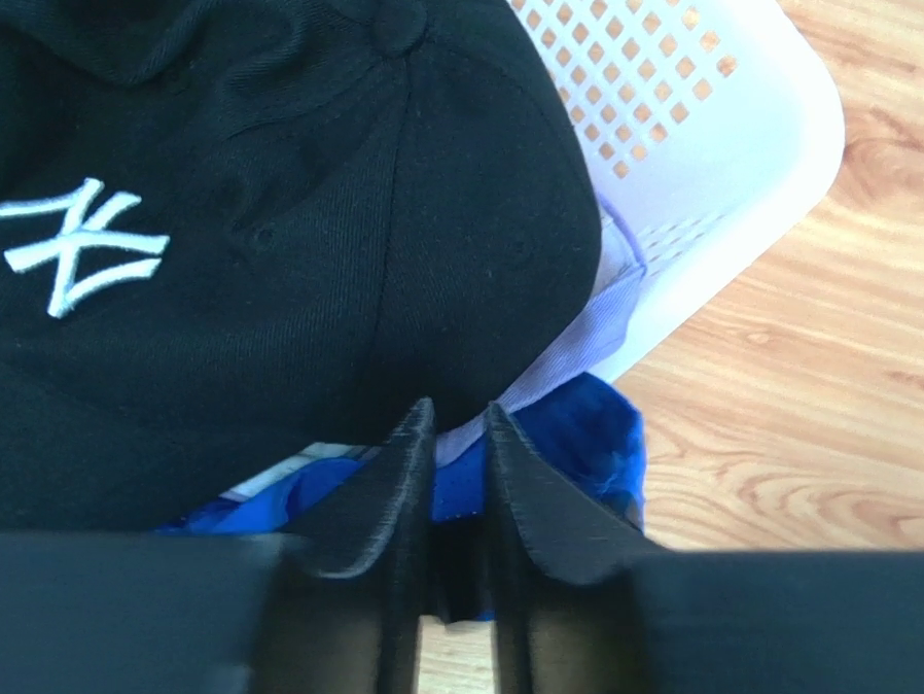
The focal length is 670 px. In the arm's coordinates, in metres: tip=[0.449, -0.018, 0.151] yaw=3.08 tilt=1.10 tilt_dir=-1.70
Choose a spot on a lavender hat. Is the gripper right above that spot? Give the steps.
Lavender hat: at (598, 322)
Going straight down, the gripper lands at: (419, 451)
Offset right in the image ≈ 0.038 m
Offset up in the image ≈ 0.027 m
Image right, in the arm's axes = (cos(yaw), sin(yaw)) = (cos(3.08), sin(3.08)) = (-0.998, 0.062)
Image up, in the arm's axes = (-sin(yaw), cos(yaw)) = (-0.062, -0.998)
Move = offset right · image right + offset up · image up = 0.038 · (-0.998, 0.062) + 0.027 · (-0.062, -0.998) = (-0.040, -0.025) m
New position = tip + move = (0.449, -0.018) + (-0.040, -0.025) = (0.409, -0.043) m
Length of the move = √((-0.040)² + (-0.025)²) = 0.047 m
Lined up (within 0.02 m)? 0.047 ≥ 0.02, so no
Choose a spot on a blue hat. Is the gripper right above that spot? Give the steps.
Blue hat: at (567, 446)
Going straight down, the gripper lands at: (419, 451)
Offset right in the image ≈ 0.026 m
Offset up in the image ≈ -0.005 m
Image right, in the arm's axes = (cos(yaw), sin(yaw)) = (cos(3.08), sin(3.08)) = (-0.998, 0.062)
Image up, in the arm's axes = (-sin(yaw), cos(yaw)) = (-0.062, -0.998)
Move = offset right · image right + offset up · image up = 0.026 · (-0.998, 0.062) + (-0.005) · (-0.062, -0.998) = (-0.026, 0.007) m
New position = tip + move = (0.449, -0.018) + (-0.026, 0.007) = (0.423, -0.011) m
Length of the move = √((-0.026)² + 0.007²) = 0.027 m
Lined up (within 0.02 m)? 0.027 ≥ 0.02, so no
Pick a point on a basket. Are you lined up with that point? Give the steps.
Basket: at (753, 98)
Going straight down, the gripper lands at: (419, 451)
Offset right in the image ≈ 0.105 m
Offset up in the image ≈ 0.116 m
Image right, in the arm's axes = (cos(yaw), sin(yaw)) = (cos(3.08), sin(3.08)) = (-0.998, 0.062)
Image up, in the arm's axes = (-sin(yaw), cos(yaw)) = (-0.062, -0.998)
Move = offset right · image right + offset up · image up = 0.105 · (-0.998, 0.062) + 0.116 · (-0.062, -0.998) = (-0.112, -0.109) m
New position = tip + move = (0.449, -0.018) + (-0.112, -0.109) = (0.337, -0.127) m
Length of the move = √((-0.112)² + (-0.109)²) = 0.156 m
Lined up (within 0.02 m)? 0.156 ≥ 0.02, so no
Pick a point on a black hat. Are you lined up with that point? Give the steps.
Black hat: at (150, 221)
Going straight down, the gripper lands at: (419, 451)
Offset right in the image ≈ -0.076 m
Offset up in the image ≈ 0.048 m
Image right, in the arm's axes = (cos(yaw), sin(yaw)) = (cos(3.08), sin(3.08)) = (-0.998, 0.062)
Image up, in the arm's axes = (-sin(yaw), cos(yaw)) = (-0.062, -0.998)
Move = offset right · image right + offset up · image up = -0.076 · (-0.998, 0.062) + 0.048 · (-0.062, -0.998) = (0.073, -0.053) m
New position = tip + move = (0.449, -0.018) + (0.073, -0.053) = (0.522, -0.071) m
Length of the move = √(0.073² + (-0.053)²) = 0.090 m
Lined up (within 0.02 m)? 0.090 ≥ 0.02, so no
